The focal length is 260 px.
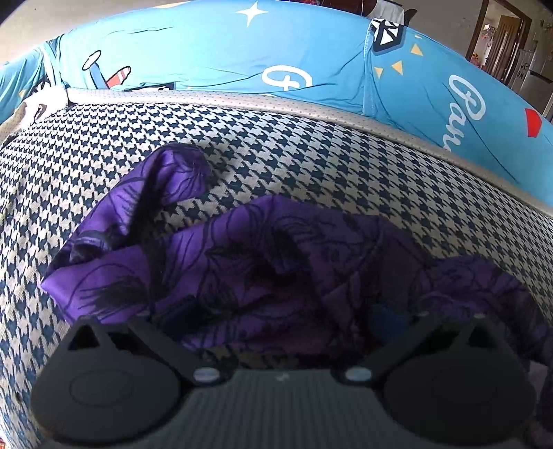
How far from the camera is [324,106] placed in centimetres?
34.0

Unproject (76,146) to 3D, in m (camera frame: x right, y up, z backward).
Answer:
(-0.290, 0.128, -0.260)

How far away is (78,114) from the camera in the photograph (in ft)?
1.011

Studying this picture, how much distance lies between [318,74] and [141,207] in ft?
1.005

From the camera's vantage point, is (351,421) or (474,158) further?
(474,158)

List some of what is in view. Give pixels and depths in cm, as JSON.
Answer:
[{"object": "houndstooth mattress", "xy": [311, 151], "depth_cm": 28.6}]

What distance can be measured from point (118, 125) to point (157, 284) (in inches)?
11.36

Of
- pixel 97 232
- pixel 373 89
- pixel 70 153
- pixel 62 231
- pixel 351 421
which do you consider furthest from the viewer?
pixel 373 89

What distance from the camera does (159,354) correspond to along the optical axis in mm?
66

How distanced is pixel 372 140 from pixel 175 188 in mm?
263

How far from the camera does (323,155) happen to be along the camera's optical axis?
28.4cm

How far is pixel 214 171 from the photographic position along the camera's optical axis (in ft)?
0.829

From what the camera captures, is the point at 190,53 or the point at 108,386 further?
the point at 190,53

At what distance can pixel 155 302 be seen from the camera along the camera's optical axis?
14.4 centimetres

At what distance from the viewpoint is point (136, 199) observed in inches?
6.68

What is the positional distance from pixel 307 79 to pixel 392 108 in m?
0.135

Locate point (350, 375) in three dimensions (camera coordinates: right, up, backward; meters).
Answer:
(0.018, -0.037, -0.061)

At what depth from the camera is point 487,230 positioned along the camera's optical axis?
25.0 centimetres
